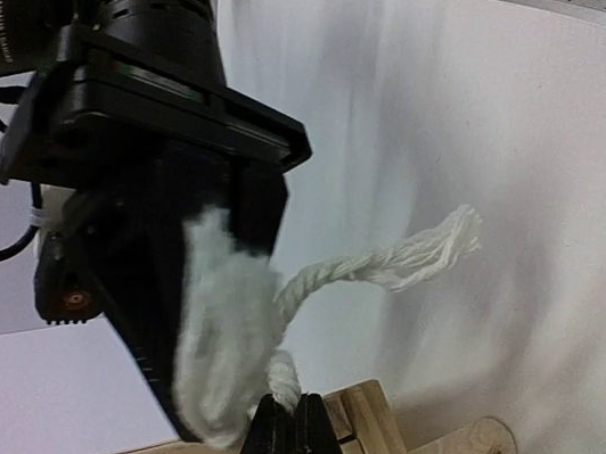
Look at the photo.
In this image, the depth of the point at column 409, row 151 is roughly 8.9 in.
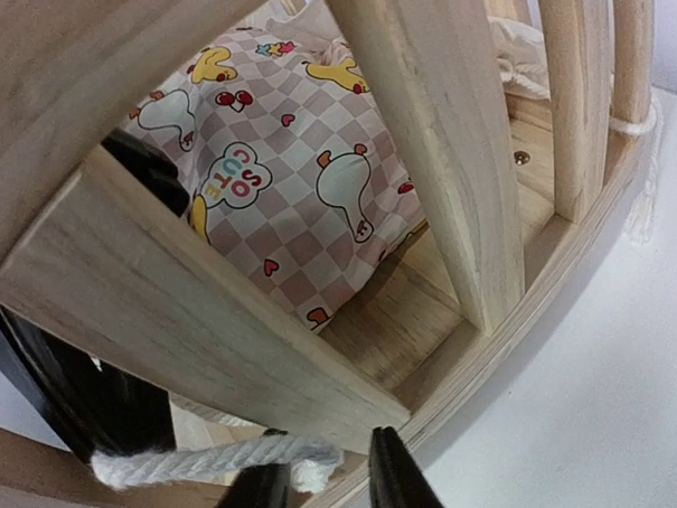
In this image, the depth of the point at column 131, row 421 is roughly 3.0 in.
